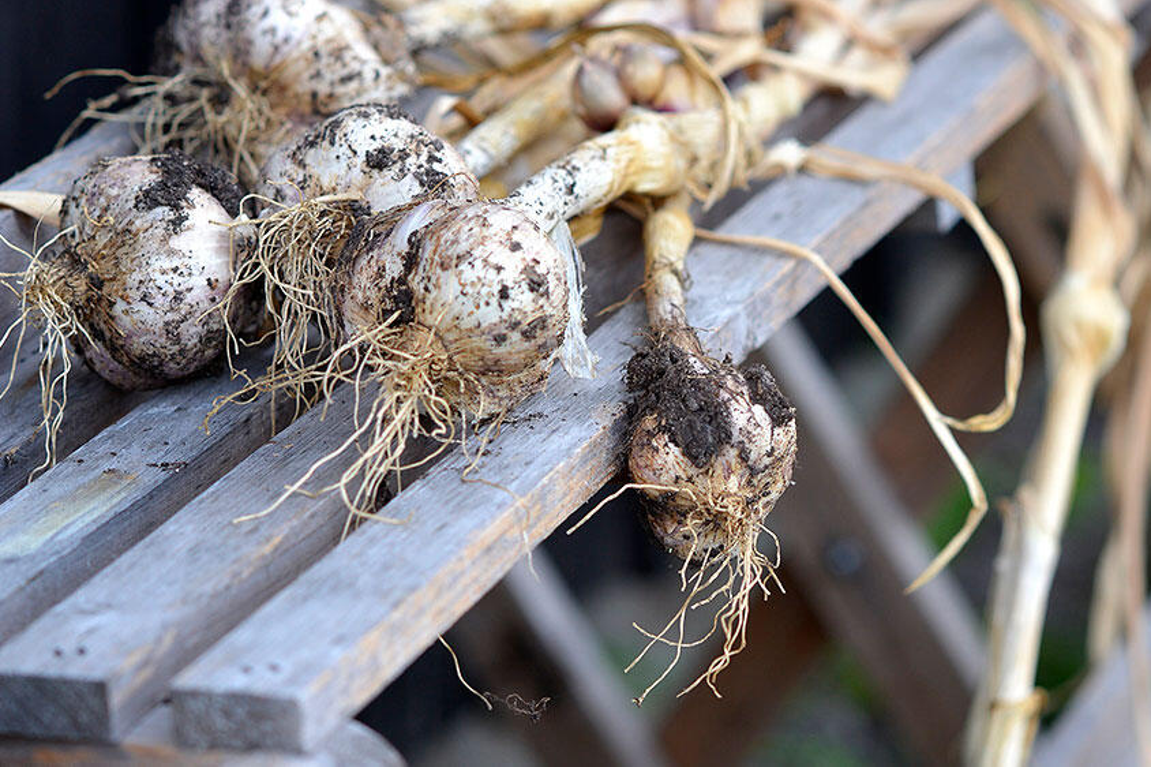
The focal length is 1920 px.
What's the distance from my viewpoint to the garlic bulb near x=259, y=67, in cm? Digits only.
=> 59.5
